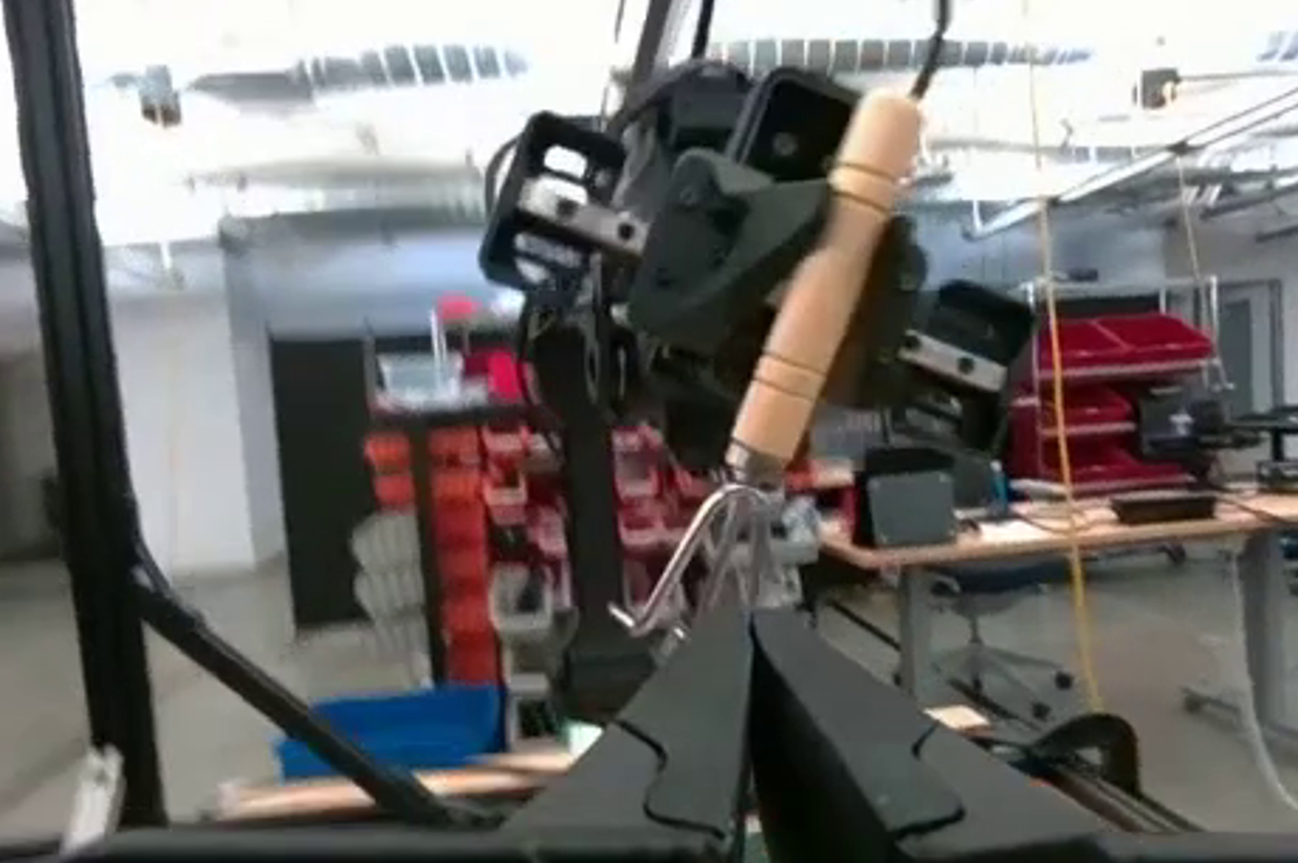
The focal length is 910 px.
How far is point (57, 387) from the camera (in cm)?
65.1
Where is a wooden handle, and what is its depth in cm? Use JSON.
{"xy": [881, 142], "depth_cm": 21.4}
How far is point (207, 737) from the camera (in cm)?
343.4
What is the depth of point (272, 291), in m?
4.867
